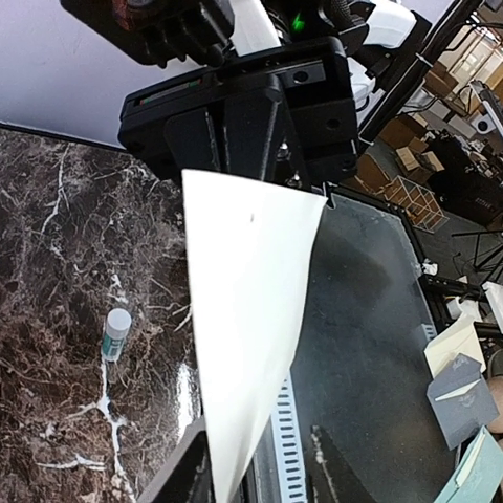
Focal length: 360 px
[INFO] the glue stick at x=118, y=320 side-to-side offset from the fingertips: Left 13 centimeters
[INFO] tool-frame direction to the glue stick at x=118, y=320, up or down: Down
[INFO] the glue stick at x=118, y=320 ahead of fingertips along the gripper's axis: 20 centimeters
